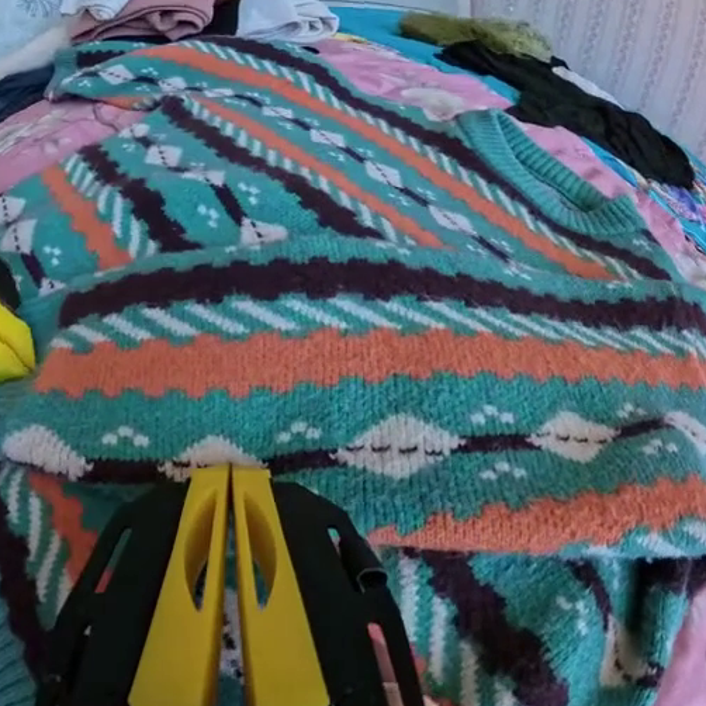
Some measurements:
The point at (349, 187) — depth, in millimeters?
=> 277 mm from the camera.
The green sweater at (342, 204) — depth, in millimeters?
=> 250 mm from the camera.
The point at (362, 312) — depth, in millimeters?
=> 176 mm from the camera.
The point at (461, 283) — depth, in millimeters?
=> 204 mm from the camera.
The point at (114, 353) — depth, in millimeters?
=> 141 mm from the camera.
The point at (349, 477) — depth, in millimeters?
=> 130 mm from the camera.
